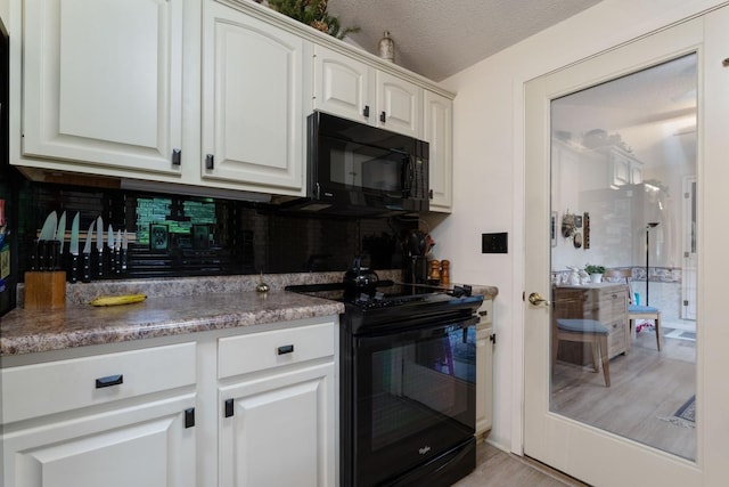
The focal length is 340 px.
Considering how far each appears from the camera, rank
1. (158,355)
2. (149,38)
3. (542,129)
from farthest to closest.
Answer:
(542,129) > (149,38) > (158,355)

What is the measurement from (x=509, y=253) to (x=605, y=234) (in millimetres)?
473

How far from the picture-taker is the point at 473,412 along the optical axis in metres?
1.82

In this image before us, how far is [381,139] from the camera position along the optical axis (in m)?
1.84

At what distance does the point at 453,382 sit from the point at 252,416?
3.32ft

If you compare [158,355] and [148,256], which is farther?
[148,256]

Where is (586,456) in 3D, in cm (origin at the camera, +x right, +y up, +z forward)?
(109, -105, 169)

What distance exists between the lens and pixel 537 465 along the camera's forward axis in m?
1.84

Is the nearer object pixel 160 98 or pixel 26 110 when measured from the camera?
pixel 26 110

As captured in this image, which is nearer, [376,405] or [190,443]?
[190,443]

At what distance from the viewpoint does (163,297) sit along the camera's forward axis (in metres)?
1.54

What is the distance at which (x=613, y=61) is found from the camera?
164 cm

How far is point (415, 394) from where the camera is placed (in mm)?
1566

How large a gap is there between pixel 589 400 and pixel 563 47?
184cm

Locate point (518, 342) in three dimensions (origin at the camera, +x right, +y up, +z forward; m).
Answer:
(0.89, -0.57, 1.96)

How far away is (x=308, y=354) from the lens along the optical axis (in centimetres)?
131

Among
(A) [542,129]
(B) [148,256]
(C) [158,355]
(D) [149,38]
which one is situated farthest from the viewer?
(A) [542,129]

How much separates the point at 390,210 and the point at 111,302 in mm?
1340

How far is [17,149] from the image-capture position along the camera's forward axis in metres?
1.08

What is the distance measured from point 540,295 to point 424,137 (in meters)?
1.16

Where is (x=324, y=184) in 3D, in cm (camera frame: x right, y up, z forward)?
(-19, 28, 163)

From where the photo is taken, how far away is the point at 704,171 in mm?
1376

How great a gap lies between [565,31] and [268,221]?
1.88m
